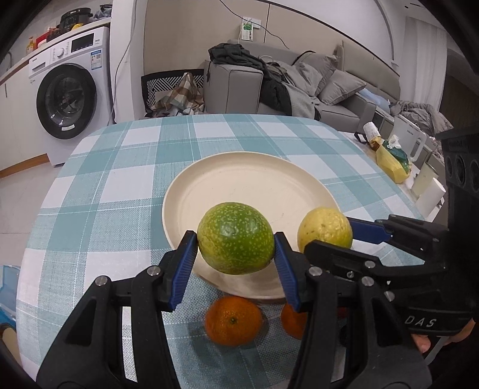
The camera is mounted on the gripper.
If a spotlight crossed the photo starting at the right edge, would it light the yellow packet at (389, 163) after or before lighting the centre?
before
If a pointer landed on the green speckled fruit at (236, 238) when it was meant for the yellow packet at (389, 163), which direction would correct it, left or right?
right
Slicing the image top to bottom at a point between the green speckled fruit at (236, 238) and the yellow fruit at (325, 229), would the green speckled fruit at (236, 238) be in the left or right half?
left
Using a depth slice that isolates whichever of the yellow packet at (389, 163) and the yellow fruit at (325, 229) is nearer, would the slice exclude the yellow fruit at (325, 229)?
no
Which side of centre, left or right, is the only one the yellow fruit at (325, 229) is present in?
right
